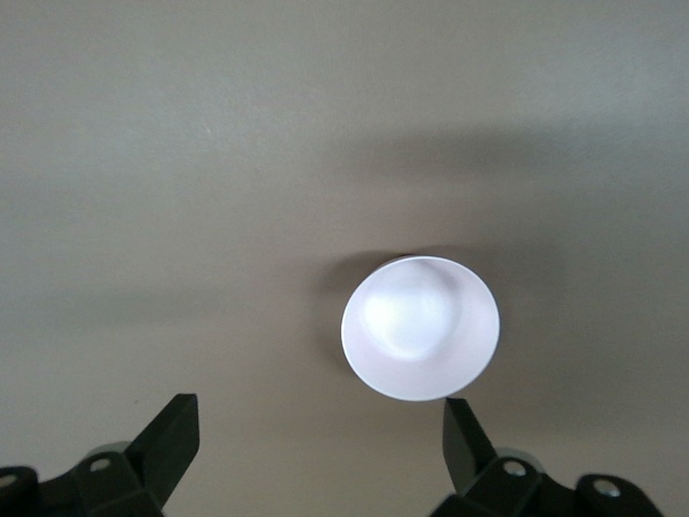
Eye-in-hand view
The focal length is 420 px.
What's the approach distance from the fingertips to the white bowl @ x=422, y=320, in cm? -> 19.1
To center the gripper on the white bowl, go left or right? -> right
